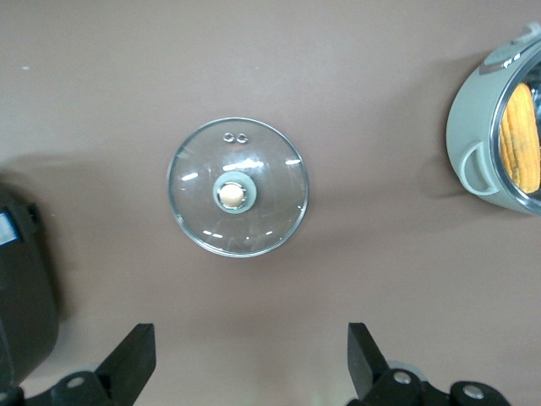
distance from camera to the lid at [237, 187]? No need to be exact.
20 in
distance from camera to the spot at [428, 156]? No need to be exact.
21 in
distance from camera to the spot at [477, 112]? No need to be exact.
17 in
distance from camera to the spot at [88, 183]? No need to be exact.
22 in
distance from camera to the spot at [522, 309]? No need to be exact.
23 in
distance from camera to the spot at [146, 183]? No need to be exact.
22 in
